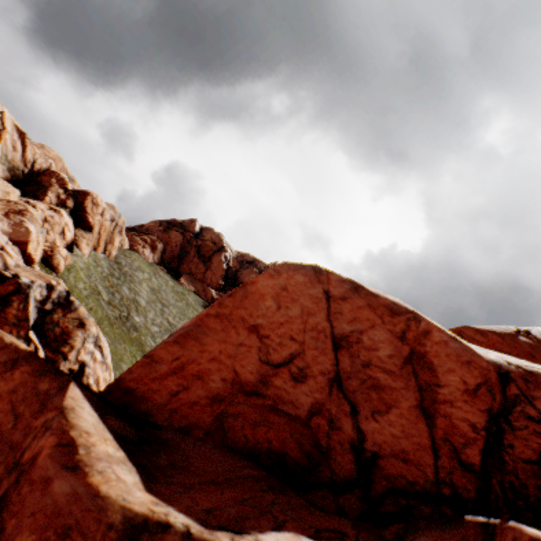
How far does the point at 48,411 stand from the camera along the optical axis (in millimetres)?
12614

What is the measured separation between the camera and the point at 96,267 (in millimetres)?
46905

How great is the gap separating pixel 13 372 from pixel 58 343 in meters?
5.21

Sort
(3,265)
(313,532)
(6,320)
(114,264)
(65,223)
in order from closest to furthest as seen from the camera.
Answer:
(313,532)
(6,320)
(3,265)
(65,223)
(114,264)

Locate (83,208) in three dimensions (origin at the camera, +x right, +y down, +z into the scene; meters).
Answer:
(-20.72, -7.08, 47.95)

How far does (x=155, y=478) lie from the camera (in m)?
12.0

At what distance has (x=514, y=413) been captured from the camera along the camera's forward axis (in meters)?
18.0

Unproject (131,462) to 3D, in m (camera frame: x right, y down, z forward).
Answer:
(-3.53, 4.72, 11.98)

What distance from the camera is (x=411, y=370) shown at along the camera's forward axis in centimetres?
2006

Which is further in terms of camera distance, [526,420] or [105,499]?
[526,420]

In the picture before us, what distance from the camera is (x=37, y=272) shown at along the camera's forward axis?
20751 millimetres

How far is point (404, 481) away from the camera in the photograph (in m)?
18.0

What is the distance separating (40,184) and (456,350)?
42617 mm

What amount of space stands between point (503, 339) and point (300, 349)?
15303 millimetres

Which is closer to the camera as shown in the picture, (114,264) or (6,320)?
(6,320)

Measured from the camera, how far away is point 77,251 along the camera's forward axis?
4511cm

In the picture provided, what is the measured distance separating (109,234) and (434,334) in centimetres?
4139

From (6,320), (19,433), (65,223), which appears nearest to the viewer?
(19,433)

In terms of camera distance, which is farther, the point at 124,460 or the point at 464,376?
the point at 464,376

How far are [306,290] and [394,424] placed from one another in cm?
735

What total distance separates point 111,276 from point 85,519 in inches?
1615

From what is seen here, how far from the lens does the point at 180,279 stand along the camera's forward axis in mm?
67531

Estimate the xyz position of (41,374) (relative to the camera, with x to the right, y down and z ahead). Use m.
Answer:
(-6.96, 3.05, 13.99)
